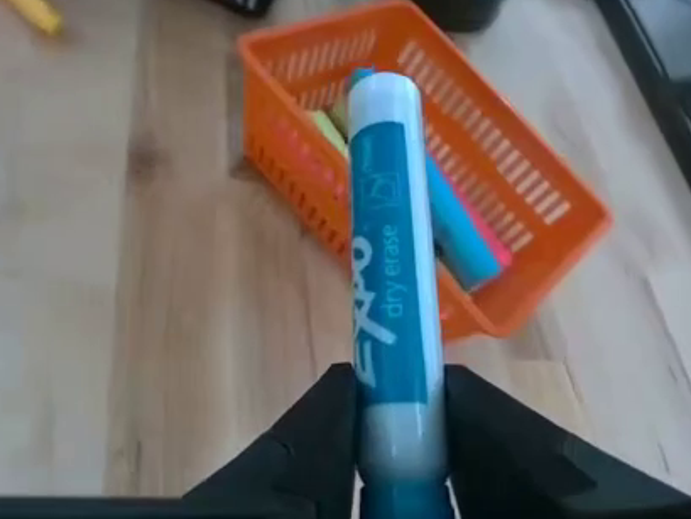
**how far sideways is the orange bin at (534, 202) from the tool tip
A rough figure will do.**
right: 8 cm

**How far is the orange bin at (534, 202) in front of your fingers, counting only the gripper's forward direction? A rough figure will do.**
17 cm

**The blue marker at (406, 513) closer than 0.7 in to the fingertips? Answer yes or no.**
no

